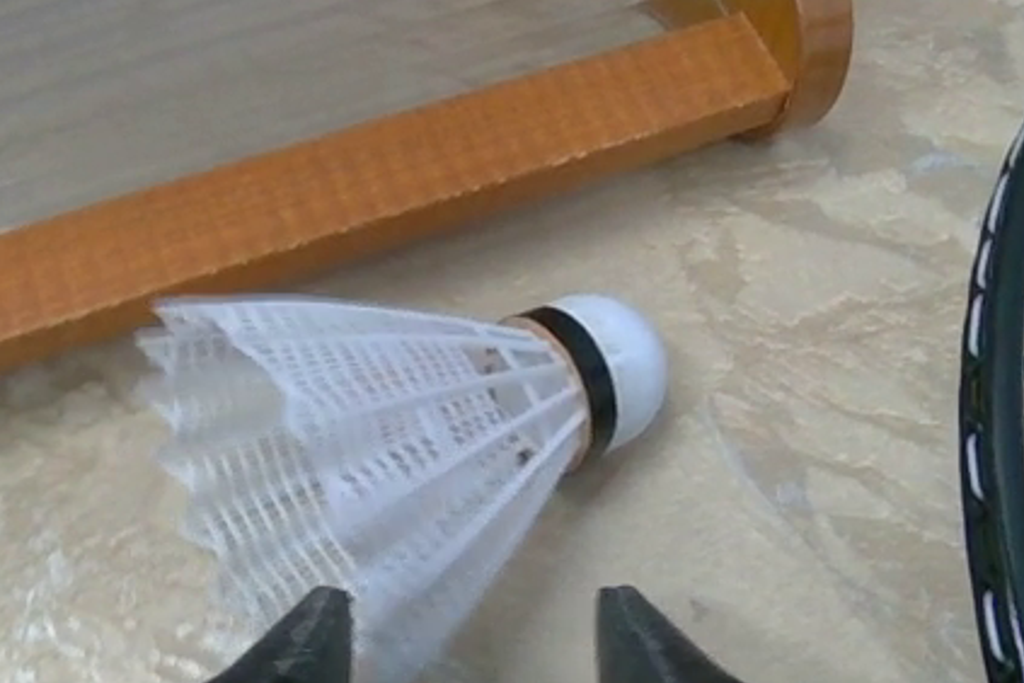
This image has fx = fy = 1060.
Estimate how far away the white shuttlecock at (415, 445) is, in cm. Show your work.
Physical size ≈ 5.3 cm
Opposite edges: (252, 299), (519, 539)
Apparent size = √((519 − 252)² + (539 − 299)²) = 359 px
Distance = focal length × physical size / apparent size = 1060 × 5.3 / 359 = 15.6 cm
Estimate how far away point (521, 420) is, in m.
0.156
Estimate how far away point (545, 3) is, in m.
0.215
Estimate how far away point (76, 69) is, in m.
0.209
